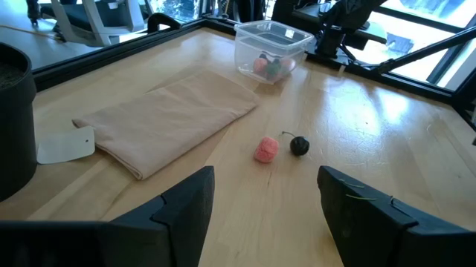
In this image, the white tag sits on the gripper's left.
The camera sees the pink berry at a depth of 29 cm.
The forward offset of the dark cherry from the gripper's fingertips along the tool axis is 19 cm.
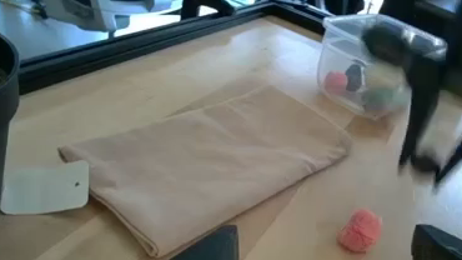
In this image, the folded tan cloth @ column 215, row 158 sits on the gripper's left.
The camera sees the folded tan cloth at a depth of 32 cm.
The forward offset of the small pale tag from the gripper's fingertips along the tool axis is 13 cm.
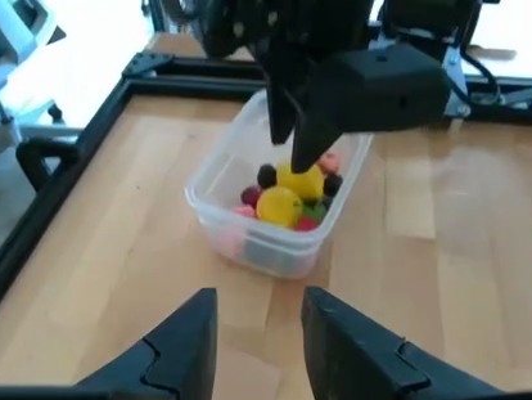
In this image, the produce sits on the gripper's right.
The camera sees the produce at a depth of 37 cm.
